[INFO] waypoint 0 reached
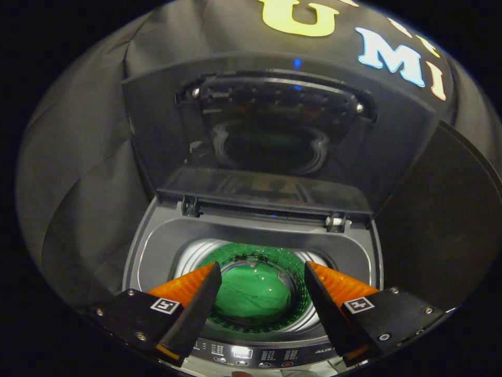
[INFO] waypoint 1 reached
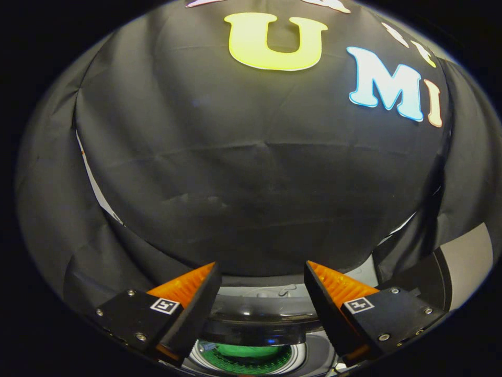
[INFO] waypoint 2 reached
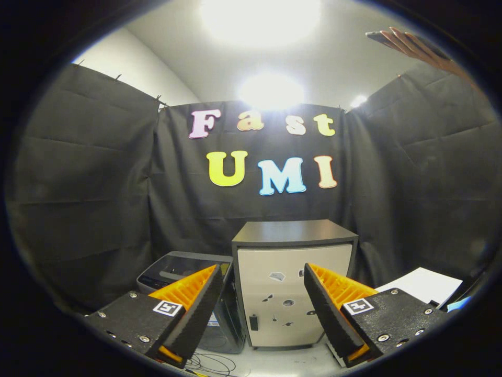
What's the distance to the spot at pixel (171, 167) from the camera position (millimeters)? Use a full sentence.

In camera coordinates, the spot at pixel (171, 167) has a depth of 1208 mm.

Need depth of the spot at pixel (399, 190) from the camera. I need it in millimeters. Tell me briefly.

The depth of the spot at pixel (399, 190) is 803 mm.

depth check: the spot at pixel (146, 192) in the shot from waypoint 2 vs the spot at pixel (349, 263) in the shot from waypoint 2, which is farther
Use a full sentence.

Checking the spot at pixel (146, 192) in the shot from waypoint 2 against the spot at pixel (349, 263) in the shot from waypoint 2, the farther from the camera turns out to be the spot at pixel (146, 192) in the shot from waypoint 2.

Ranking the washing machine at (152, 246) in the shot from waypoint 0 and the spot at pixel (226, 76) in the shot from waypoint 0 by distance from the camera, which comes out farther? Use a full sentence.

Between the washing machine at (152, 246) in the shot from waypoint 0 and the spot at pixel (226, 76) in the shot from waypoint 0, the greater distance from the camera belongs to the washing machine at (152, 246) in the shot from waypoint 0.

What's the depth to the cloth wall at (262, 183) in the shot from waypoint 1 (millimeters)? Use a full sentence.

The cloth wall at (262, 183) in the shot from waypoint 1 is at a depth of 573 mm.

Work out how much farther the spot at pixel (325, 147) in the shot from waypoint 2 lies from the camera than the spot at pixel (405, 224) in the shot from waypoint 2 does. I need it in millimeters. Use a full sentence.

Relative to the camera, the spot at pixel (325, 147) in the shot from waypoint 2 is deeper than the spot at pixel (405, 224) in the shot from waypoint 2 by 601 mm.

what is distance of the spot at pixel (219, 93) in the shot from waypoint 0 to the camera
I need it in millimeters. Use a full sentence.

Measured from the camera, the spot at pixel (219, 93) in the shot from waypoint 0 is 132 mm away.

